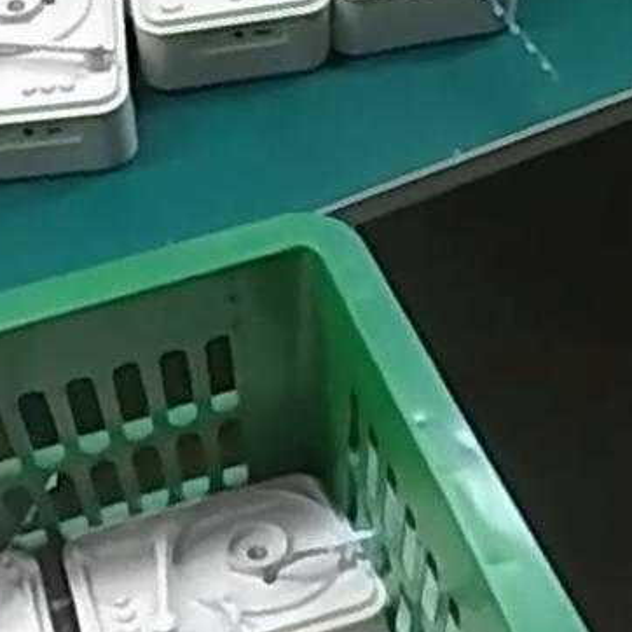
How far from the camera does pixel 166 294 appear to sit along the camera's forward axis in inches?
18.89

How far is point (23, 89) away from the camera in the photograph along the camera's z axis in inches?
22.99

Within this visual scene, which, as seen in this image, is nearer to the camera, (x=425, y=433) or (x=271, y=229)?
(x=425, y=433)

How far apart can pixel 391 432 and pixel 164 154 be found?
0.22m

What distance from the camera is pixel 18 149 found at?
58.1cm

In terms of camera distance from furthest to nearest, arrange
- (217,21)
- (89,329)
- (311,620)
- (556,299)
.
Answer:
(556,299) > (217,21) > (311,620) > (89,329)

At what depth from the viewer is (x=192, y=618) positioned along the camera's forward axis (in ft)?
1.75

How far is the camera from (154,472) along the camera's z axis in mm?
577

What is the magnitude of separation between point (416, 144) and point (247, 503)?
0.19 metres

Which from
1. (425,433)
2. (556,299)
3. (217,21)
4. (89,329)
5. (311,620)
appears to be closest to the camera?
(425,433)

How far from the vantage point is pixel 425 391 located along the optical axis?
442 mm

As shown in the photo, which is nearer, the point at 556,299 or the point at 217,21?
the point at 217,21

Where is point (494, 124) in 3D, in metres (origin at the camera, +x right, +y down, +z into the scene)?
(0.085, -0.092, 0.615)

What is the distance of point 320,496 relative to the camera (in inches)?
23.40

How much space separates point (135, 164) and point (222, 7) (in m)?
0.09

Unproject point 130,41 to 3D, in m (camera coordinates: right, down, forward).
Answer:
(-0.090, -0.134, 0.610)

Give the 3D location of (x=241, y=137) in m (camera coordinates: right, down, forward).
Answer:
(-0.037, -0.089, 0.627)

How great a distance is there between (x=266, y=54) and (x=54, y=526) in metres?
0.25

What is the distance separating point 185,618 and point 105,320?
13.7 centimetres

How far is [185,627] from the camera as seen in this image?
0.53 metres

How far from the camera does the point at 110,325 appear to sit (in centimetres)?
48.2

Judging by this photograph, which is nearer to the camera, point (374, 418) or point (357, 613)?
point (374, 418)

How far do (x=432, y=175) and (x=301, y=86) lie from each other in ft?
0.28
